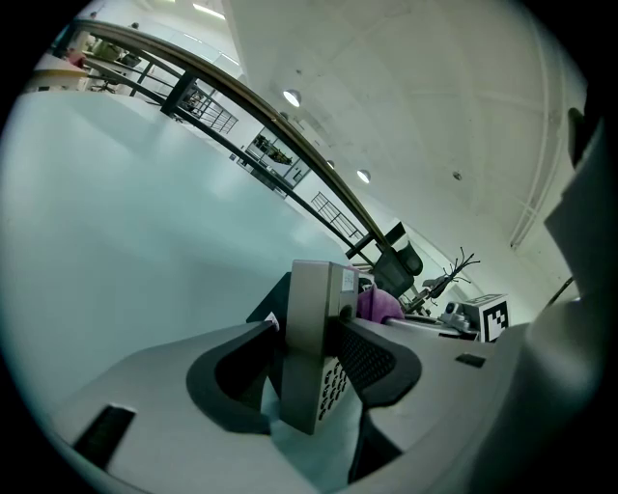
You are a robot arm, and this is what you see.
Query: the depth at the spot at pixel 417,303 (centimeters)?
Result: Roughly 136.5 cm
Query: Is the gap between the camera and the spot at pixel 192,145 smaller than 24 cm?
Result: No
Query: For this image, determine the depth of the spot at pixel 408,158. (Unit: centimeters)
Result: Roughly 307.2 cm
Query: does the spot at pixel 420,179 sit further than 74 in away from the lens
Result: Yes
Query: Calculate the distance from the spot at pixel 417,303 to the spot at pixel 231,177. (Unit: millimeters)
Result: Roughly 1953 mm
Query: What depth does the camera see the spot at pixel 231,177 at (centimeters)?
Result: Roughly 35.8 cm
